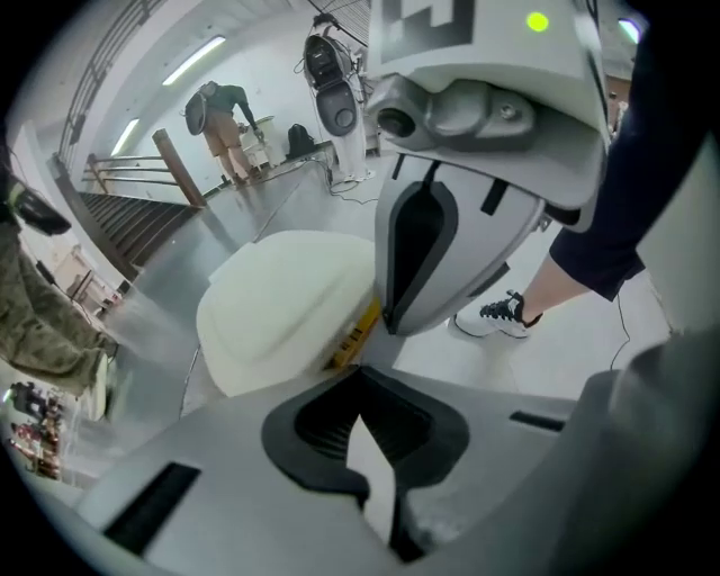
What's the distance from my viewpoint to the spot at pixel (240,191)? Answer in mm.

About 1463 millimetres from the camera.

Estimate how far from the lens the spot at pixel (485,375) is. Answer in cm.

That's 45.5 centimetres.

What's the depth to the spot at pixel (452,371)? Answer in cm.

The camera is 49.0 centimetres from the spot at pixel (452,371).

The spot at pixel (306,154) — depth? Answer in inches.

About 84.5 inches from the camera.

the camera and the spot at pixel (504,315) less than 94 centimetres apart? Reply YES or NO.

YES

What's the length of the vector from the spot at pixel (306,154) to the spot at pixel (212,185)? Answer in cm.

Roughly 215.4 centimetres in a straight line.

